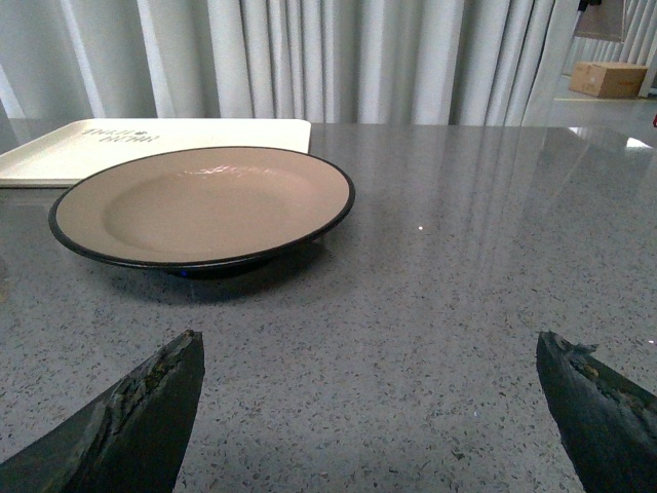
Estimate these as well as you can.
> What is the true 3D distance from point (160, 27) to point (93, 365)? (Unit: cm) Tell me briefly.
It comes to 59.5 cm.
> How far off is point (282, 370) from whoever took this picture? (Unit: cm) Tell me briefly.
Roughly 22.5 cm from the viewpoint.
> Measure point (247, 107) to point (165, 312), straight line. (Unit: cm) Tell me briefly.
It's about 52.3 cm.
> Give me the depth of point (576, 451). (Unit: cm) Tell me briefly.
Roughly 8.6 cm.
> For this image, determine the depth of point (165, 312). (Unit: cm) Tell me briefly.
Maybe 26.6 cm.
